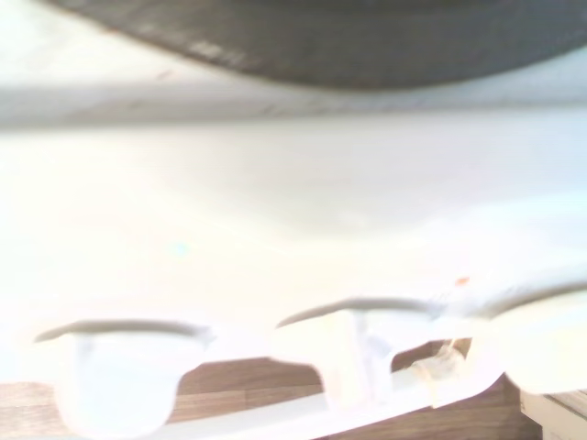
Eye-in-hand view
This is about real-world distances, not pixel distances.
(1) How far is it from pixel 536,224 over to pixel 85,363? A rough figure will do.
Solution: 11 cm
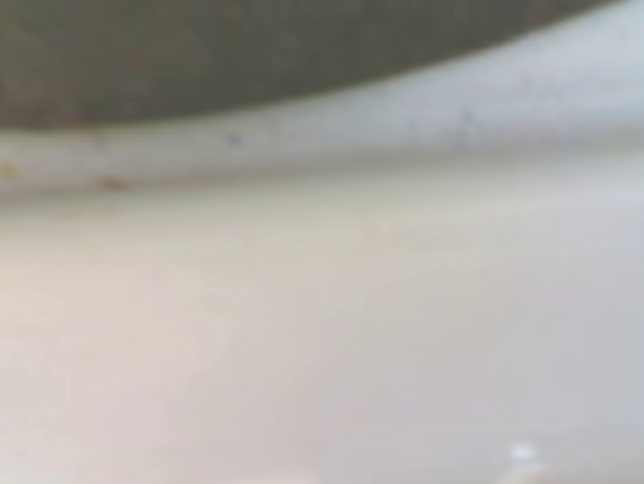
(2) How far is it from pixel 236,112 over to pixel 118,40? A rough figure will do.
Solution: 1 cm
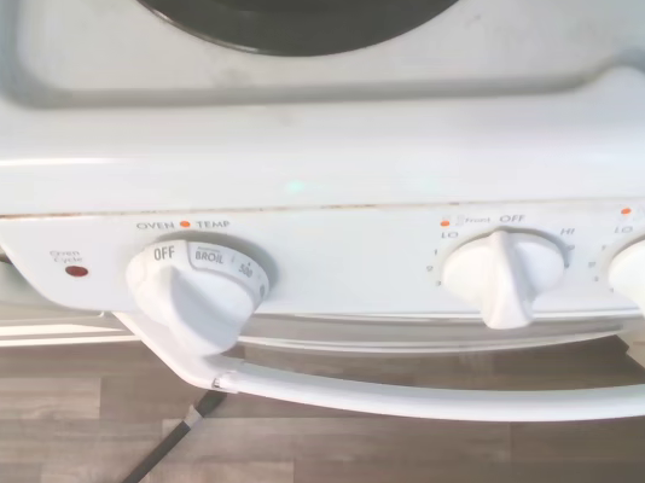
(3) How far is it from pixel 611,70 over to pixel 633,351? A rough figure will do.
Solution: 93 cm
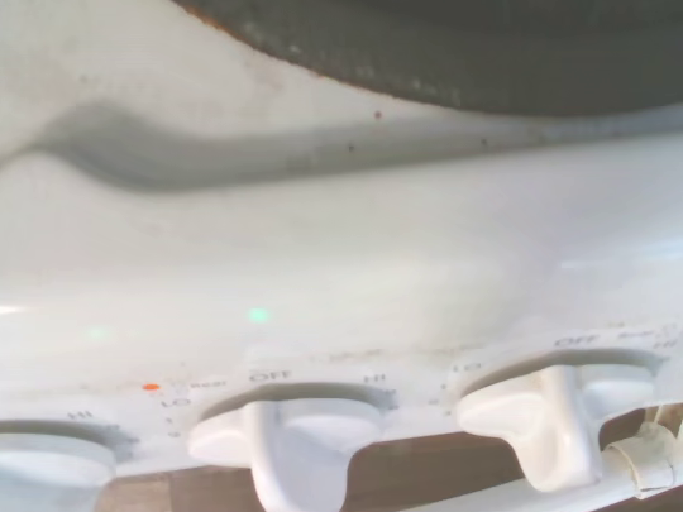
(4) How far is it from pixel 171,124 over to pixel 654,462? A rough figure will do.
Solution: 23 cm
